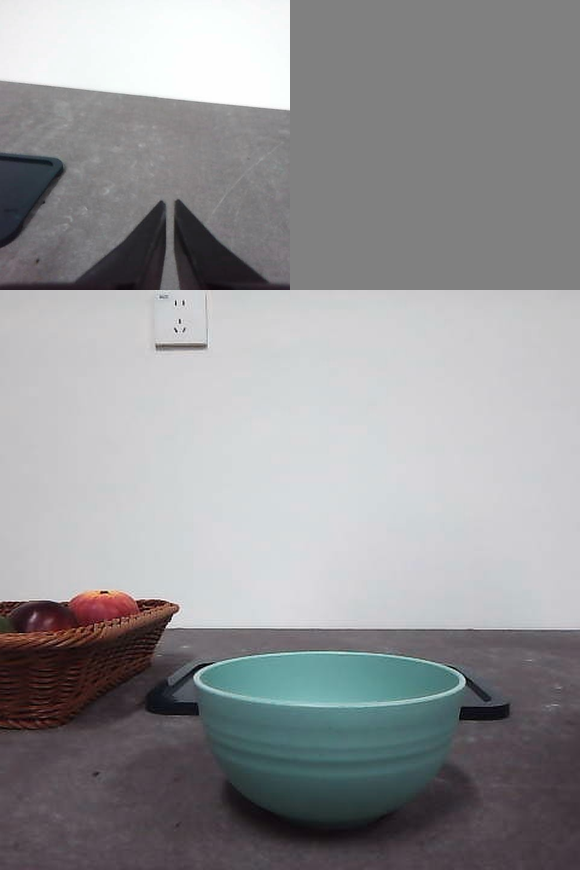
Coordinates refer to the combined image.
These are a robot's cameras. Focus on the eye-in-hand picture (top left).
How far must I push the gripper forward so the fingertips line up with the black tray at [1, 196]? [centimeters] 17.5 cm
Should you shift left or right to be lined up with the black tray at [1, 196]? Left
